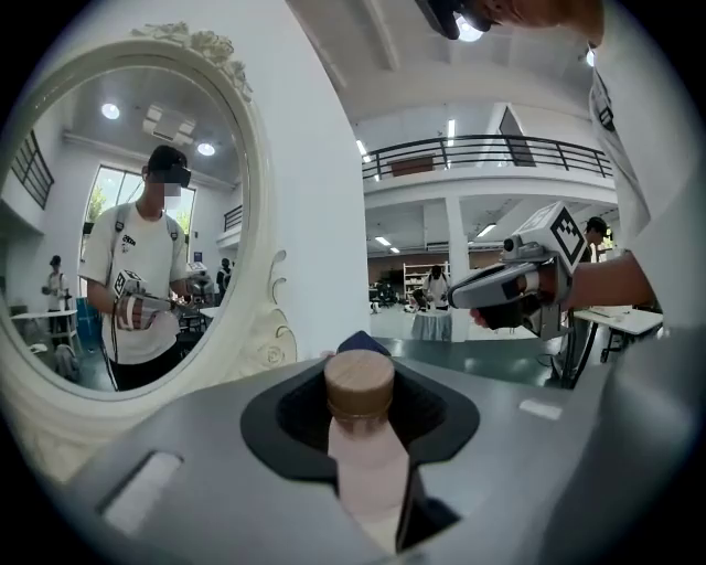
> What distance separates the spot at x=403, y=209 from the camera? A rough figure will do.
2.9 m
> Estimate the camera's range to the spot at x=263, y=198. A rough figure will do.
0.3 m
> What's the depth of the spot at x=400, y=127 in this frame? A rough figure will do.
3.0 m
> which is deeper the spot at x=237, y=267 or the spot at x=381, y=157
the spot at x=381, y=157
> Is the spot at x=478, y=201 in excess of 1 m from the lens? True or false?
true
